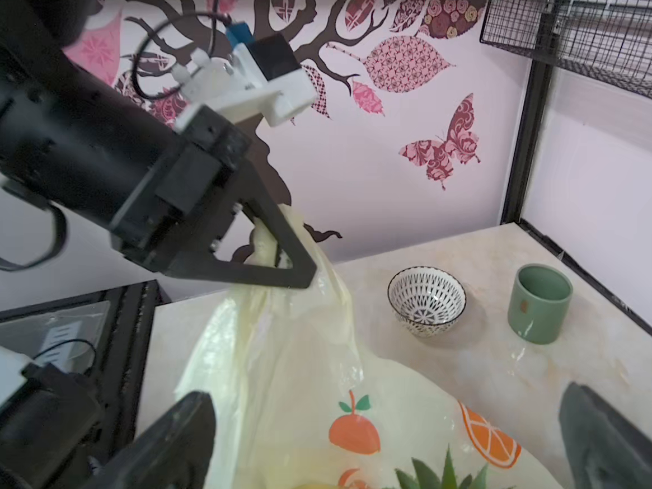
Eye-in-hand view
Depth to pixel <607, 44>, please. No need to be exact. -> 49 cm
Give me the range from the camera to pixel <369, 271>. No need to be exact. -> 69 cm
Now find how far pixel <360, 119> is from pixel <607, 44>. No need to be exact. -> 41 cm
